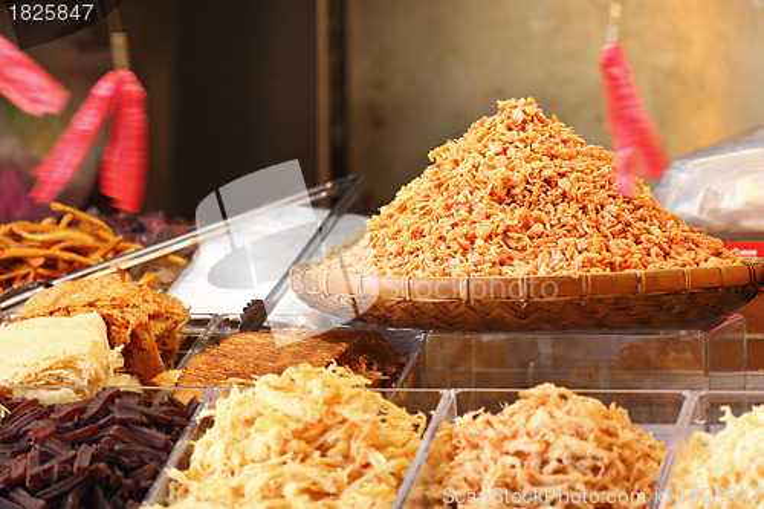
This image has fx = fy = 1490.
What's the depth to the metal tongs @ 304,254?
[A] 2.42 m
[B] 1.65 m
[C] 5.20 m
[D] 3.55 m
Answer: [B]
